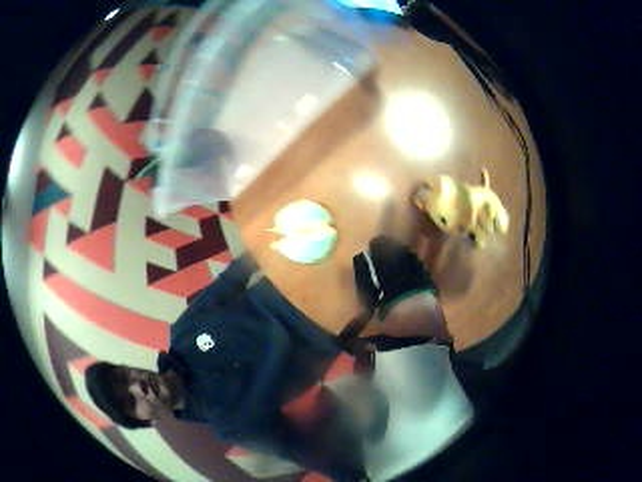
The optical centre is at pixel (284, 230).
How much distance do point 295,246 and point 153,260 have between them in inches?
55.63

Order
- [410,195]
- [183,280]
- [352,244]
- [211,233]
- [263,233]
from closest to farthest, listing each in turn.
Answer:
[410,195] → [352,244] → [263,233] → [183,280] → [211,233]

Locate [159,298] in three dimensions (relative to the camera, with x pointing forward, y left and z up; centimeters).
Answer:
(88.8, 92.5, -50.1)

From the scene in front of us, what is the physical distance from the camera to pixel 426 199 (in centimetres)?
12.1

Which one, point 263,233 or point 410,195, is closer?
point 410,195

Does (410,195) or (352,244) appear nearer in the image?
(410,195)

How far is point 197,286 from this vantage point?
3.738ft

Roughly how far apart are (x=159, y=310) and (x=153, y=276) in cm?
28.5

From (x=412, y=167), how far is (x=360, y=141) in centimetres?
7.1

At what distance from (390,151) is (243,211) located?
29.4 centimetres

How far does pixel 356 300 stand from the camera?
21.6 cm

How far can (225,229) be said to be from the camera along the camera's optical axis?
1.74 metres

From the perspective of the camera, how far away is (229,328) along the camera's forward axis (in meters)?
0.36

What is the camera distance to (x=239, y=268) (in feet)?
1.82

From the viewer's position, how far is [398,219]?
0.529 feet

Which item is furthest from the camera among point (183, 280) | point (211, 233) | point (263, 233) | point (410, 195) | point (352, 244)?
point (211, 233)

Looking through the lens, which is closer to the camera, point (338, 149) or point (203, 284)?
point (338, 149)

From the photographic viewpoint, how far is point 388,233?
172mm

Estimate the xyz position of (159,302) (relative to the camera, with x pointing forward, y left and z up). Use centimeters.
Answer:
(86.8, 91.3, -52.4)

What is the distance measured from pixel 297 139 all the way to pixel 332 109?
68 millimetres

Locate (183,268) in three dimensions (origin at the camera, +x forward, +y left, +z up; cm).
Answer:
(116.9, 87.1, -32.3)

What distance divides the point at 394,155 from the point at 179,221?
1771 mm

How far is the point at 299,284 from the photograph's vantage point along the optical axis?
282 mm
